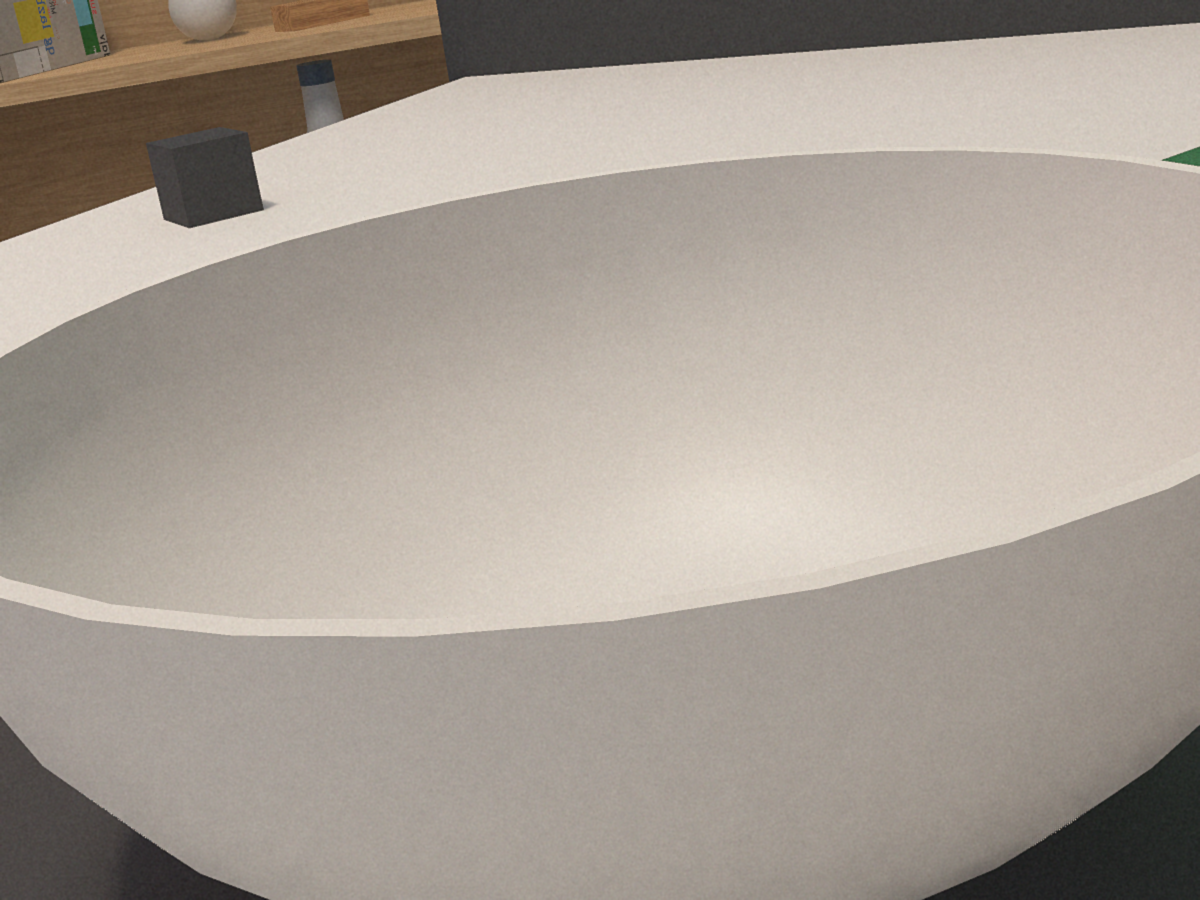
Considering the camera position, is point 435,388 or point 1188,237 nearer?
point 1188,237

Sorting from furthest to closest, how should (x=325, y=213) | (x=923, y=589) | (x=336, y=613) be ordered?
(x=325, y=213) > (x=336, y=613) > (x=923, y=589)

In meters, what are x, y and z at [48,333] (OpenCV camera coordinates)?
(-0.081, -0.017, 0.243)

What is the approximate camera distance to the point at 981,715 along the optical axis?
0.456 ft

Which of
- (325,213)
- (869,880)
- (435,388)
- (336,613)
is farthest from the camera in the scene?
(325,213)

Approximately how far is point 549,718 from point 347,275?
0.168 m

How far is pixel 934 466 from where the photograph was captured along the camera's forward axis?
0.895 feet

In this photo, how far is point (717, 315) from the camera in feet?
0.979

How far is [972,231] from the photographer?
10.86 inches

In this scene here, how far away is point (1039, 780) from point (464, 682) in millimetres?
55

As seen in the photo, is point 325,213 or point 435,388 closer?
point 435,388

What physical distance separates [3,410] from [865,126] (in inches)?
19.66

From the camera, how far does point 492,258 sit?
0.976 ft

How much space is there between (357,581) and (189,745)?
12.6 centimetres

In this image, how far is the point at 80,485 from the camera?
9.53 inches

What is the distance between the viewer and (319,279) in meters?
0.285

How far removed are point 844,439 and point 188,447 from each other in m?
0.110

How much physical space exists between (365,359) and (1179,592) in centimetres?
17.4

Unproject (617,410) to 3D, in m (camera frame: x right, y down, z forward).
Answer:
(0.003, -0.007, 0.297)

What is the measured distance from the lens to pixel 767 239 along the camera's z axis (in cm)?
29.5

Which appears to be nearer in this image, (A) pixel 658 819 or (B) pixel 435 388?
(A) pixel 658 819

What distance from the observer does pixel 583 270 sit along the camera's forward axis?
11.81 inches

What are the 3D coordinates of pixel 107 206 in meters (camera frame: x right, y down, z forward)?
(-0.222, -0.110, 0.746)
